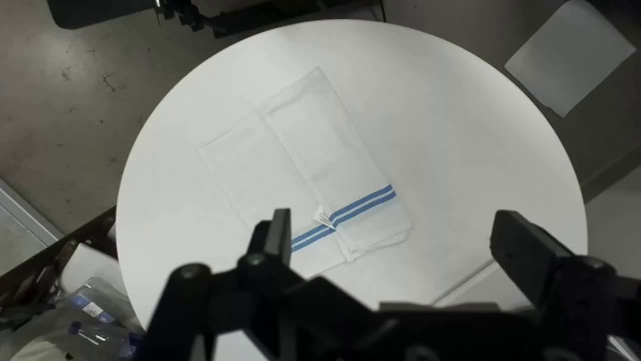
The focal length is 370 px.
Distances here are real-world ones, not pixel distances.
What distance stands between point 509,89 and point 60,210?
1.817 metres

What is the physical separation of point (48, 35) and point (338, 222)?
1475 mm

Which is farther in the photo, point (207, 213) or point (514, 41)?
point (514, 41)

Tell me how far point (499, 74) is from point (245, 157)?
1.502 feet

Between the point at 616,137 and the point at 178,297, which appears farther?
the point at 616,137

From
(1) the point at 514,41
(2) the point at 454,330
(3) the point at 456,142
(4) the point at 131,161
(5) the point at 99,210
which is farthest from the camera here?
(5) the point at 99,210

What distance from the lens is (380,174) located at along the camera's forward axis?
2.163 feet

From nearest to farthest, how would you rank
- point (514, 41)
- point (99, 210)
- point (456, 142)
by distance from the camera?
1. point (456, 142)
2. point (514, 41)
3. point (99, 210)

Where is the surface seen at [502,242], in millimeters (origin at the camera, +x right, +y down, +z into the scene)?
(75, 26, 153)

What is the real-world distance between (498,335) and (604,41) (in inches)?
63.49

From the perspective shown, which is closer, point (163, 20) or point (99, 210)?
point (163, 20)

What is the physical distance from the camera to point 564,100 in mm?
1348

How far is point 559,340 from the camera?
7.6cm

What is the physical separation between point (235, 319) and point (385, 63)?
1.870 ft

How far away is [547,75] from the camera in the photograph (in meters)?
1.334

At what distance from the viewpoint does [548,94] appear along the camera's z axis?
4.429 feet

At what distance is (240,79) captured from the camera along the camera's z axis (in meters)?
0.651

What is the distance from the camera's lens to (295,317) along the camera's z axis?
0.091 m

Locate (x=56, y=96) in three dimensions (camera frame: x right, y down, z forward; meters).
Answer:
(-1.079, -0.347, 1.498)

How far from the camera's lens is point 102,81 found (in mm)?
1470

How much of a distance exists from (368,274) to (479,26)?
1104 mm

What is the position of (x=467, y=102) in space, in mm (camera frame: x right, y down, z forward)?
(244, -132, 613)

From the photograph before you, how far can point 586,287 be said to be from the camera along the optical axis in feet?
0.322
